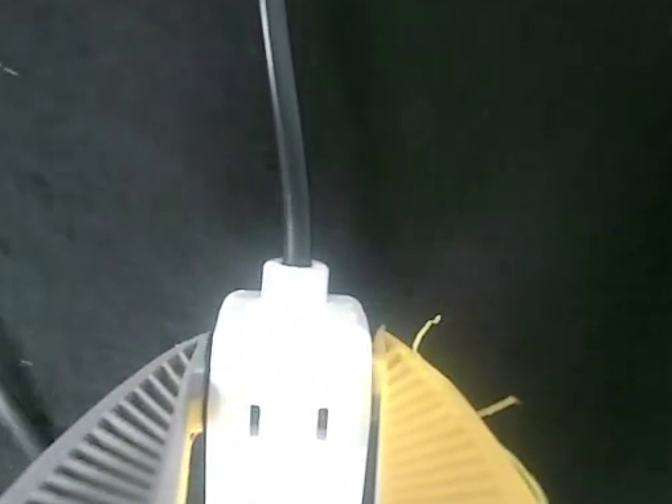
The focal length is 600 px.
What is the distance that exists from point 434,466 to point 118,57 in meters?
0.100

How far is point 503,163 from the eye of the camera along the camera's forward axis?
0.142 m

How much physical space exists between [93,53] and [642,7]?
4.51 inches

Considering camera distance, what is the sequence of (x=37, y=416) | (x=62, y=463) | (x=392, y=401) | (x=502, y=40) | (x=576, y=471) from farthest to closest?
(x=576, y=471) > (x=37, y=416) > (x=502, y=40) > (x=392, y=401) > (x=62, y=463)

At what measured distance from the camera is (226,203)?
139 mm

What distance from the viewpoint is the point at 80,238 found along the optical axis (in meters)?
0.136

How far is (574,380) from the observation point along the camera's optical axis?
166 mm

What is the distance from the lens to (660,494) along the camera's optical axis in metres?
0.185

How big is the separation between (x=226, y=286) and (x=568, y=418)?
10.1cm

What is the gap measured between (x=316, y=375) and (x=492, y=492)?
0.130 feet

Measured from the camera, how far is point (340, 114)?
13.4 centimetres

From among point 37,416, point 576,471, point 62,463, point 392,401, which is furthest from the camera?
point 576,471

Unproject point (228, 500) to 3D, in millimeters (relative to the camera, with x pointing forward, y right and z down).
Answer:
(119, -22, 50)

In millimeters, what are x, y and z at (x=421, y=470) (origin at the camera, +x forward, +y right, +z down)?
(92, 13, 33)

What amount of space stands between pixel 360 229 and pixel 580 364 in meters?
0.071

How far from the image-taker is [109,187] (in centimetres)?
13.3

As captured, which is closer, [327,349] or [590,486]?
[327,349]

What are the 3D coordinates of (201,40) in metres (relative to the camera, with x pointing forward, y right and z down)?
(0.125, -0.028, -0.044)

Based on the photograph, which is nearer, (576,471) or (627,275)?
(627,275)

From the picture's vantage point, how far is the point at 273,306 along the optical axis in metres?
0.115

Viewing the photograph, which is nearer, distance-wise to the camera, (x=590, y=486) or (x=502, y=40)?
(x=502, y=40)

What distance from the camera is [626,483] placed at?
0.596 ft

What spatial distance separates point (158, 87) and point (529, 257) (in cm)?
9.6
